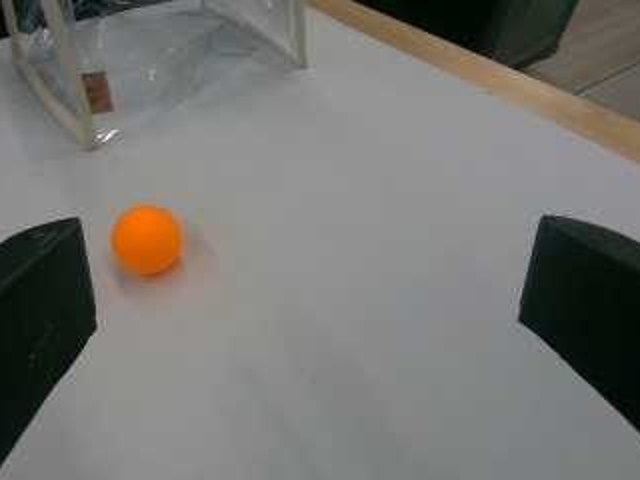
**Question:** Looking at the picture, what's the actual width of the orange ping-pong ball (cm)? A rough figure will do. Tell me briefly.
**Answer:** I'd put it at 4 centimeters.

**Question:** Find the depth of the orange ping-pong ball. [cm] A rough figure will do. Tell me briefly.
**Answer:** Its depth is about 24 centimeters.

